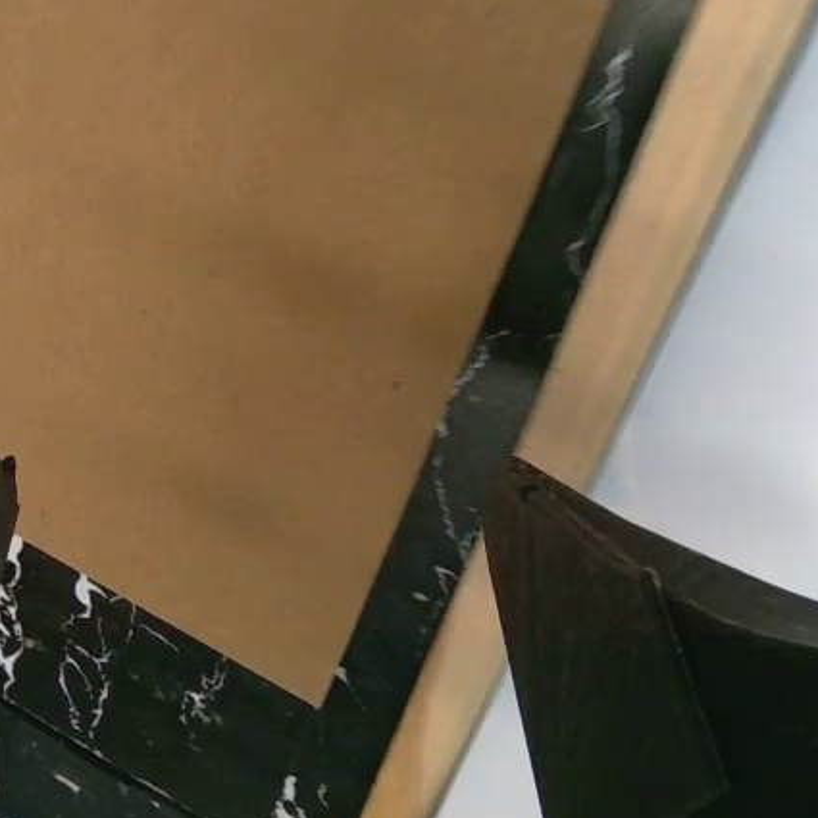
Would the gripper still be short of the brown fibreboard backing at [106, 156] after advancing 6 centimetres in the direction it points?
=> Yes.
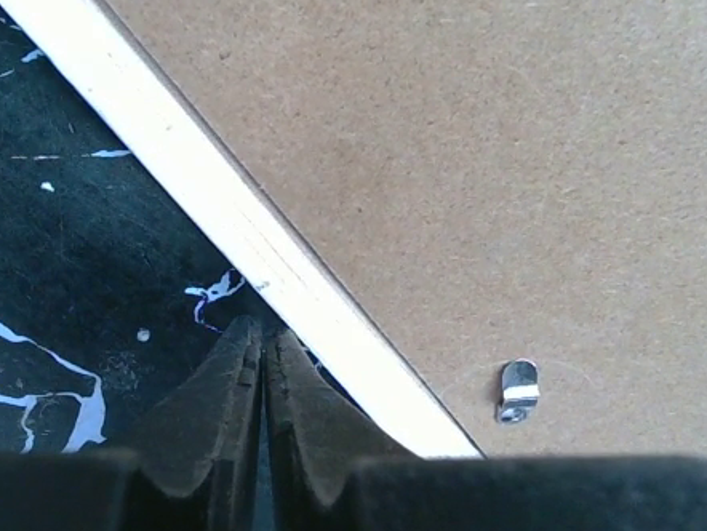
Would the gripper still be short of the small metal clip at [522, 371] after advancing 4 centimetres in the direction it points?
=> No.
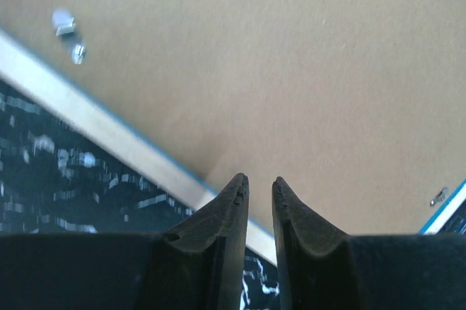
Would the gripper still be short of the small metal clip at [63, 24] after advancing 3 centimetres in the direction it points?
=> Yes.
